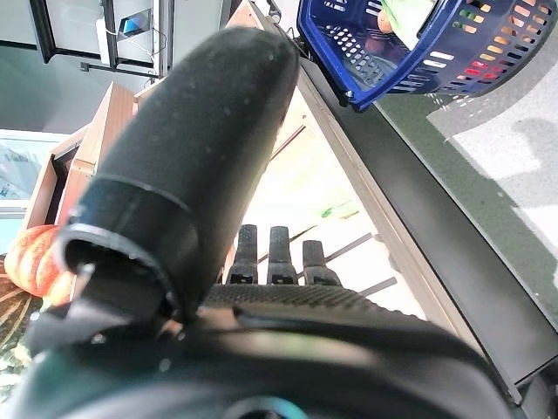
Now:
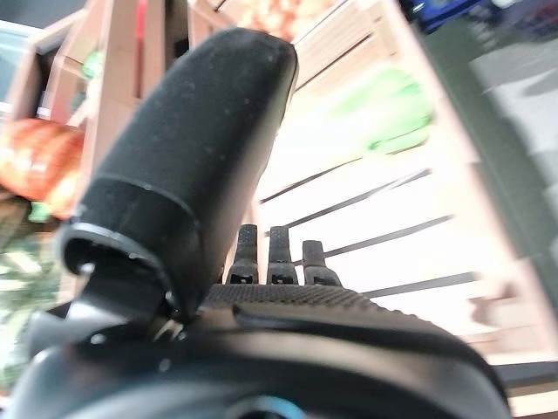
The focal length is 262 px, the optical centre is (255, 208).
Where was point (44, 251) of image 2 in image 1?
hidden
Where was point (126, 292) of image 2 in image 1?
on the gripper
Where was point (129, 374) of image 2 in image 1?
on the gripper
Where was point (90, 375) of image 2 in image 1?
on the gripper
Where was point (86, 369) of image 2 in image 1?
on the gripper
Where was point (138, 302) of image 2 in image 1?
on the gripper
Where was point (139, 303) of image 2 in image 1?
on the gripper
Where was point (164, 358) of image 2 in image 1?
on the gripper
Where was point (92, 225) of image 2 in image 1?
on the gripper
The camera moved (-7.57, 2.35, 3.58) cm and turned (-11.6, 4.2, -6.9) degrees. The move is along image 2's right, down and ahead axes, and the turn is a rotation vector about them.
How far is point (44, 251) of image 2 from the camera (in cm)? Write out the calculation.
Same point in image 1: hidden, so can't triangulate
Depth ≈ 30.1 cm
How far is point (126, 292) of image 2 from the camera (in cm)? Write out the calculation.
Same point in image 1: it moves with the camera, so can't triangulate
Depth ≈ 4.8 cm
